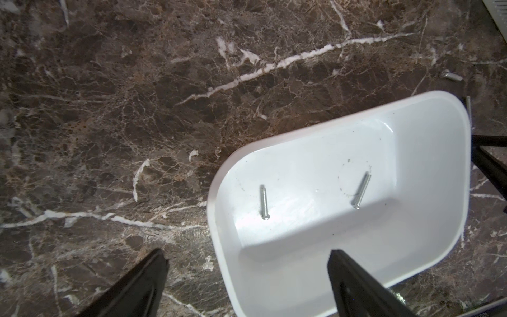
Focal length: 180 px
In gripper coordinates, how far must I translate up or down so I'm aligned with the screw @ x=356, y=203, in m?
0.063 meters down
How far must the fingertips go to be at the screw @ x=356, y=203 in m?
0.192 meters
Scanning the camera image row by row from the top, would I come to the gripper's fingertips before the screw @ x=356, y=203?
no
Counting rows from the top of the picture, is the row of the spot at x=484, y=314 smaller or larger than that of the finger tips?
larger
